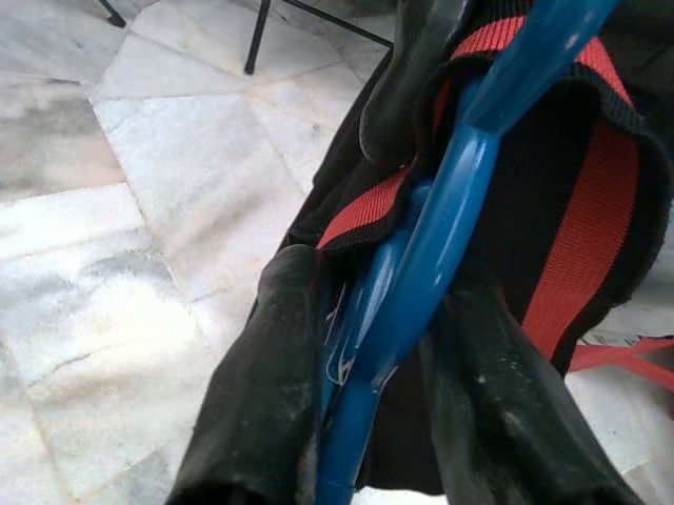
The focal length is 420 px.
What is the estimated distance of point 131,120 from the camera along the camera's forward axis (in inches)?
35.66

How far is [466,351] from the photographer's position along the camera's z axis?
0.062m

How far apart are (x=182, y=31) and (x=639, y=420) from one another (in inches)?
53.92

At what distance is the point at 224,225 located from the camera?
847 mm

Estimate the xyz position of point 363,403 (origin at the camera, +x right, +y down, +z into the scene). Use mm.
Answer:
(5, 29, 83)

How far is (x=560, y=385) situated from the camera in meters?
0.063

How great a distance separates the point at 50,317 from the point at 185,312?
0.725 ft

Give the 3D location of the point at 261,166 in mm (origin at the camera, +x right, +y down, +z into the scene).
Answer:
(-171, -200, 922)

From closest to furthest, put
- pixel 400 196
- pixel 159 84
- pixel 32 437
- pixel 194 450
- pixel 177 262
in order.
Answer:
pixel 194 450 < pixel 400 196 < pixel 32 437 < pixel 177 262 < pixel 159 84

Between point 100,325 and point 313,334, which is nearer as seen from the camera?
point 313,334

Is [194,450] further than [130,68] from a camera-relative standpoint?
No

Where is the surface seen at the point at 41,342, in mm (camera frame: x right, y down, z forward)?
(-493, 140, 689)

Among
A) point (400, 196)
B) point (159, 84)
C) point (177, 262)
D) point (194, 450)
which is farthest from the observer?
point (159, 84)

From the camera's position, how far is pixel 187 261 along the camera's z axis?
0.799 m

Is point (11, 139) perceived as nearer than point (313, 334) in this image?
No

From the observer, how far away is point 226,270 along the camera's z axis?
0.807 meters

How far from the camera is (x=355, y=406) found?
0.273 feet

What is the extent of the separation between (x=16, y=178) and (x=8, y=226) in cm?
10.7

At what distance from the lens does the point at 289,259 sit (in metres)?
0.082

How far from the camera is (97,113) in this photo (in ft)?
2.940

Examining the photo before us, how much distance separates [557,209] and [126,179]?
0.909 m

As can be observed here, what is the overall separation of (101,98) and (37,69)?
0.154 m

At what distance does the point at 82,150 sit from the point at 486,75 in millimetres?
982
